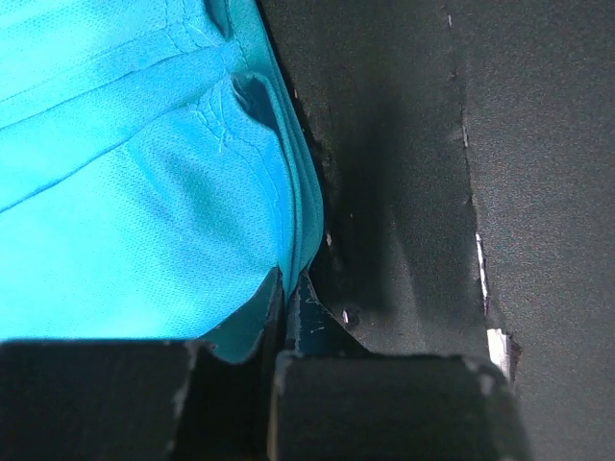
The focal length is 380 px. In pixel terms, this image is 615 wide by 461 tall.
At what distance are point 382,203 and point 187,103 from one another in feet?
0.263

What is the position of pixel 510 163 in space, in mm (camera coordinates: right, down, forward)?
(64, -22, 117)

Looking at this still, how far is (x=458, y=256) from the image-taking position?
0.422ft

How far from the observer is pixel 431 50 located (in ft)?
0.375

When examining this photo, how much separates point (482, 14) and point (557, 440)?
0.488 ft

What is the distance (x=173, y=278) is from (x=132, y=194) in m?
0.038

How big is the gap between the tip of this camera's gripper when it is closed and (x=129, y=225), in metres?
0.071

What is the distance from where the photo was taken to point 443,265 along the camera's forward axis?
0.131m

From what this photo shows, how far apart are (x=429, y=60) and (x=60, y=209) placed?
0.159 metres

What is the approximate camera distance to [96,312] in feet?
0.571

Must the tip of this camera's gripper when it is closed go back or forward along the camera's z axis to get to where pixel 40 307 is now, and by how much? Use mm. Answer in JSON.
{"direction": "forward", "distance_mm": 32}

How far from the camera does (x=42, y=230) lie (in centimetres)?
16.8

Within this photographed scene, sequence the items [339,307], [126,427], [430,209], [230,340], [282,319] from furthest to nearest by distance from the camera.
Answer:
1. [339,307]
2. [430,209]
3. [282,319]
4. [230,340]
5. [126,427]

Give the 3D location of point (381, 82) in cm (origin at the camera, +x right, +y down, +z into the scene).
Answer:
(2.4, -4.9, 12.1)

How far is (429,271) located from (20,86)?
177 mm

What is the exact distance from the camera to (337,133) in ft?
0.425

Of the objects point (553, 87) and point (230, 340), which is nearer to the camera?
point (230, 340)

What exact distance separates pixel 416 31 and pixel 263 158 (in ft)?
0.210

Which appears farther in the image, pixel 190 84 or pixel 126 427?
pixel 190 84

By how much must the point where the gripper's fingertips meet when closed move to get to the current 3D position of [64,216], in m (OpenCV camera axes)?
(-0.099, -0.025, 0.013)

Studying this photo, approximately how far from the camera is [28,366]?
32 millimetres

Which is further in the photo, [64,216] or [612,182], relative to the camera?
[64,216]

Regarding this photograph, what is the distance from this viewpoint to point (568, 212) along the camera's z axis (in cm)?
11.6

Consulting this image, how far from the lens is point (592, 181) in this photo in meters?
0.112

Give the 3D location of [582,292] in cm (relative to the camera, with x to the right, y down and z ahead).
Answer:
(9.0, 1.9, 12.1)

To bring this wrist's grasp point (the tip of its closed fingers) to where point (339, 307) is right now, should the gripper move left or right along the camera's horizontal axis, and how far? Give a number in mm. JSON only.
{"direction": "right", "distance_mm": 19}

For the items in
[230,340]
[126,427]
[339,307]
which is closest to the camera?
[126,427]
